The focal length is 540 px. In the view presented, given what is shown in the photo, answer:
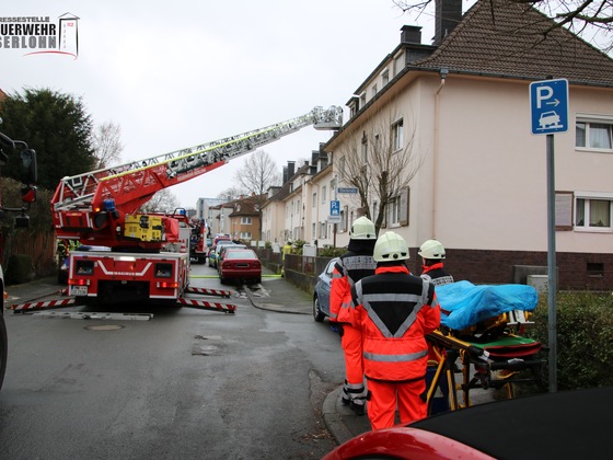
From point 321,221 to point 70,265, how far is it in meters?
24.5

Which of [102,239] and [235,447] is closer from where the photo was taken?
[235,447]

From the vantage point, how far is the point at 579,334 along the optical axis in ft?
14.9

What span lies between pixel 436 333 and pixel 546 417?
8.91ft

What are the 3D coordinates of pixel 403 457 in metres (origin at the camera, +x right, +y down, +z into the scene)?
(0.35, 0.83, 1.98)

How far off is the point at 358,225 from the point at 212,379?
294cm

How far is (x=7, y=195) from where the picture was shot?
16.3m

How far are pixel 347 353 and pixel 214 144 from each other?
41.1 ft

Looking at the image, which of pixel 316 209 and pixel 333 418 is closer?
pixel 333 418

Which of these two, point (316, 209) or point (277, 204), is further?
point (277, 204)

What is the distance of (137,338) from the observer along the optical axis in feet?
31.2

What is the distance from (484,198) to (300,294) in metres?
7.07

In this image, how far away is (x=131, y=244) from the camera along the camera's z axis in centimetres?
1330

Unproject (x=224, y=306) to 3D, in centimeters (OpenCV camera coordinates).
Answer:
(-210, 196, 1396)

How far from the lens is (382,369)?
3767 millimetres

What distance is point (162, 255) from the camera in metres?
12.7

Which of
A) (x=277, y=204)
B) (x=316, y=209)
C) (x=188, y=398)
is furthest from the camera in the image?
(x=277, y=204)

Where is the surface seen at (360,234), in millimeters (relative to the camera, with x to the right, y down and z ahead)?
(536, 49, 5374)

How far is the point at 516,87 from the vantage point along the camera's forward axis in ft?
58.2

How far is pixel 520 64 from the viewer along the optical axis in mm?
18200

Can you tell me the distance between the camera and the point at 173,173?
14541mm

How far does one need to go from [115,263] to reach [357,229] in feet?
27.8

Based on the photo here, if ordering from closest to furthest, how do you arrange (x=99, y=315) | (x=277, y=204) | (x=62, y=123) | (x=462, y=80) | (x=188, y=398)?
(x=188, y=398) < (x=99, y=315) < (x=462, y=80) < (x=62, y=123) < (x=277, y=204)
